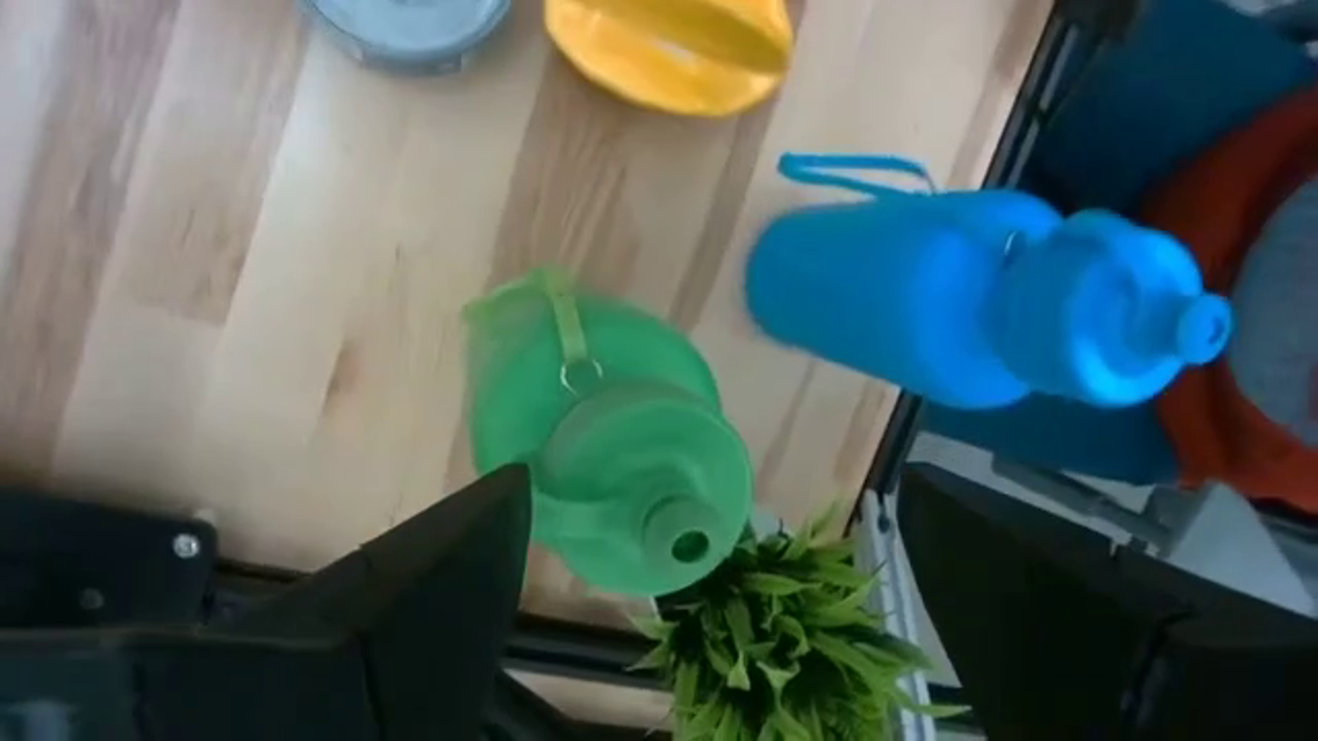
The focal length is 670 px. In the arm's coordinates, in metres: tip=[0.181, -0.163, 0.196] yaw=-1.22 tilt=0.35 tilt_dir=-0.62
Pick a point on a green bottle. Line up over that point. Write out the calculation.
Green bottle: pixel (614, 464)
Spot straight below the gripper: (675, 452)
Offset right in the picture: about -0.012 m
Offset up in the picture: about -0.002 m
Picture right, in the arm's axes = (cos(yaw), sin(yaw)) = (cos(-1.22), sin(-1.22)) = (0.344, -0.939)
Picture up, in the arm's axes = (-sin(yaw), cos(yaw)) = (0.939, 0.344)
Move = offset right * picture right + offset up * picture up = -0.012 * (0.344, -0.939) + (-0.002) * (0.939, 0.344) = (-0.006, 0.011) m
Target = tip + move = (0.181, -0.163) + (-0.006, 0.011) = (0.175, -0.152) m
Distance to move = sqrt((-0.006)^2 + 0.011^2) = 0.013 m
Lined up to begin with (within 0.02 m)? 0.013 < 0.02, so yes
